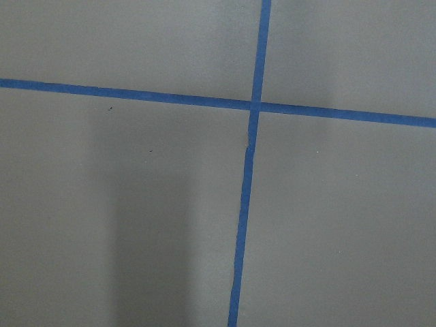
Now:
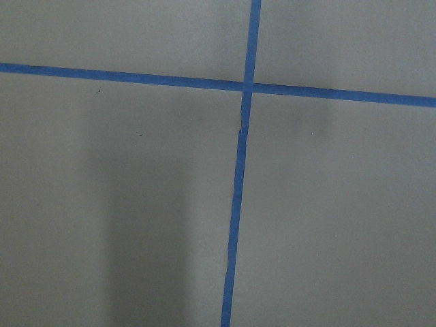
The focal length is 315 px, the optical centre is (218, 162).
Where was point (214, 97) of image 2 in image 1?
[222, 115]
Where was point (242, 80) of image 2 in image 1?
[249, 99]
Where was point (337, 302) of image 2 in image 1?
[340, 316]
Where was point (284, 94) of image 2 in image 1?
[290, 113]
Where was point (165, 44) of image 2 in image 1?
[176, 64]
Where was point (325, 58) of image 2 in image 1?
[330, 79]
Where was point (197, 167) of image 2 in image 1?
[205, 183]
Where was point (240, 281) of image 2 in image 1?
[246, 295]
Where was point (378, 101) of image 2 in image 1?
[381, 121]
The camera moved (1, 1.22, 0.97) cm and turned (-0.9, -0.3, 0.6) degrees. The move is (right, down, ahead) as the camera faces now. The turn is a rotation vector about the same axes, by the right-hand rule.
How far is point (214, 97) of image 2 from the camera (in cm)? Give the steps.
Same point in image 1: (222, 115)
Lens distortion: small
Corrected for the turn = (222, 115) rotated by (0.9, 0.3, -0.6) degrees = (223, 110)
Disparity in y = 110 − 97 = 13 px
Pixels from centre = 110 − 162 = -52 px
Depth = (focal length × move down − pixels from centre × move ahead) / disparity = (315 × 1.22 − (-52) × 0.97) / 13 = (384.3 − (-50.44)) / 13 = 434.74 / 13 = 33.4 cm
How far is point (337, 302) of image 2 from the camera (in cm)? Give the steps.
Same point in image 1: (340, 316)
Lens distortion: small
Corrected for the turn = (340, 316) rotated by (0.9, 0.3, -0.6) degrees = (343, 309)
Disparity in y = 309 − 302 = 7 px, too small to triangulate
Depth ≈ 34.9 cm
